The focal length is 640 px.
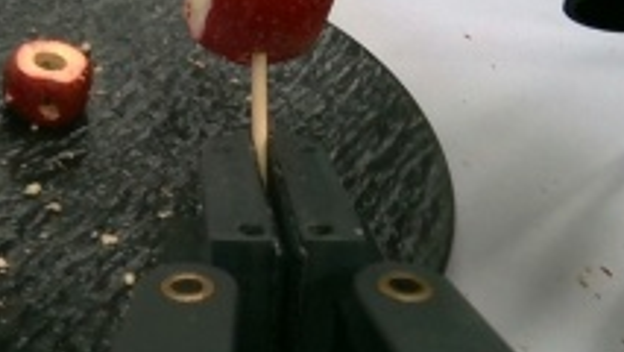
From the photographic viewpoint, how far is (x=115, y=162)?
20.5cm

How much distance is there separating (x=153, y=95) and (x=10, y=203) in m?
0.075

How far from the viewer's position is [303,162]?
0.316 ft

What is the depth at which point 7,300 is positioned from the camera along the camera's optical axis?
0.497 feet

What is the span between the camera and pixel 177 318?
0.066 m

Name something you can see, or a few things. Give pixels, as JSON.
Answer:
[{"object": "thin wooden skewer", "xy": [256, 98]}]

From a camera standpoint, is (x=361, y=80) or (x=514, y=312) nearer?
(x=514, y=312)

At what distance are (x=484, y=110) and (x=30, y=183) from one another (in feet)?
0.691

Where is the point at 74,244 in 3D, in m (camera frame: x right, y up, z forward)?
(-0.068, -0.020, 0.175)

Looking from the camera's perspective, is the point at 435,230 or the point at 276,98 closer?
the point at 435,230

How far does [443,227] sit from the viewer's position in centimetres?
21.3

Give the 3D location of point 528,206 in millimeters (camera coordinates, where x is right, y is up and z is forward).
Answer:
(83, -12, 270)

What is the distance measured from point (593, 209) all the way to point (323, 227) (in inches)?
8.98

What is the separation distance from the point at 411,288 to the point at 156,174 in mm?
147

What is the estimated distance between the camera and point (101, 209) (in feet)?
0.620

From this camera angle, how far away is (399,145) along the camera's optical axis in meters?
0.241

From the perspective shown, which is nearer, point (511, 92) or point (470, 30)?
point (511, 92)

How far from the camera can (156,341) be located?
6.2 cm
